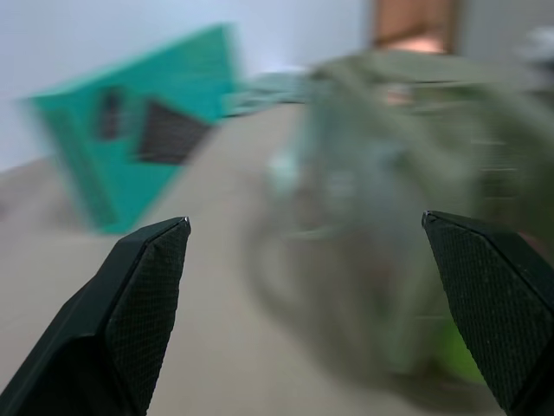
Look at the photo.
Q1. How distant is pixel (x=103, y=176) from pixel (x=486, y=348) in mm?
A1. 355 millimetres

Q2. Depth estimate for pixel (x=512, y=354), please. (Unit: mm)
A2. 64 millimetres

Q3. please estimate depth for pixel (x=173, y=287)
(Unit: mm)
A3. 87 millimetres

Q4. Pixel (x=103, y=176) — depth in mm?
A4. 343 millimetres

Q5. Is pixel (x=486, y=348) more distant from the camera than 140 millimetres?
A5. Nope

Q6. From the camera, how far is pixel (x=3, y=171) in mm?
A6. 559 millimetres

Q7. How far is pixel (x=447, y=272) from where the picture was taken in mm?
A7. 89 millimetres

